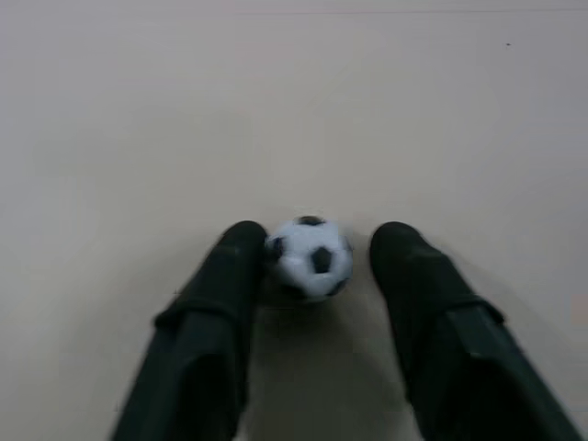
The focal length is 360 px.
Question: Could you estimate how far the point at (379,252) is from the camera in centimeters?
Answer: 9.7

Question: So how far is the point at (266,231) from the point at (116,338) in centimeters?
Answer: 4.7

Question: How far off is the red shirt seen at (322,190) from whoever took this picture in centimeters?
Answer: no red shirt visible

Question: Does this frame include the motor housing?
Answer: no

